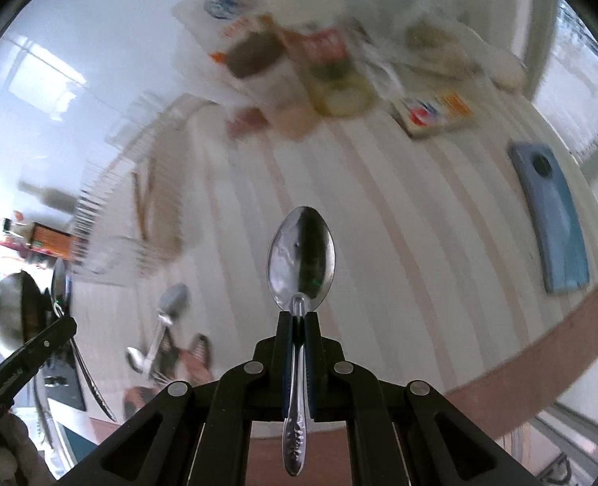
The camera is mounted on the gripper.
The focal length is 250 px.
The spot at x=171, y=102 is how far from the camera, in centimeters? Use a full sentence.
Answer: In camera coordinates, the spot at x=171, y=102 has a depth of 33 centimeters.
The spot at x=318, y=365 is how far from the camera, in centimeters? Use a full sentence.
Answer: In camera coordinates, the spot at x=318, y=365 has a depth of 7 centimeters.
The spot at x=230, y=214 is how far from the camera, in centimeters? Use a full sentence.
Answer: In camera coordinates, the spot at x=230, y=214 has a depth of 27 centimeters.
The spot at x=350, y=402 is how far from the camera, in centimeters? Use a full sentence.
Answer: In camera coordinates, the spot at x=350, y=402 has a depth of 6 centimeters.
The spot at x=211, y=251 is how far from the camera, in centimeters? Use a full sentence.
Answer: In camera coordinates, the spot at x=211, y=251 has a depth of 26 centimeters.
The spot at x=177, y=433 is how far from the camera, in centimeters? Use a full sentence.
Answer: In camera coordinates, the spot at x=177, y=433 has a depth of 4 centimeters.
